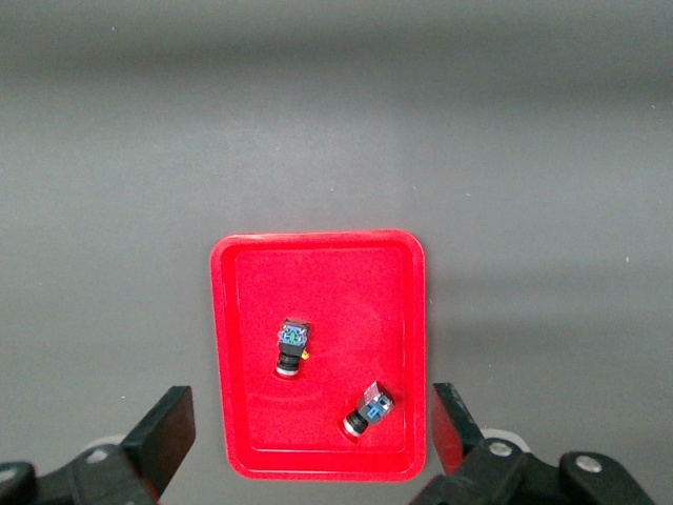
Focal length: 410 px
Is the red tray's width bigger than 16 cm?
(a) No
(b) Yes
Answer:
(b)
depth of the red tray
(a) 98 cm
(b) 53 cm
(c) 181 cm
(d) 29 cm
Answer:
(b)
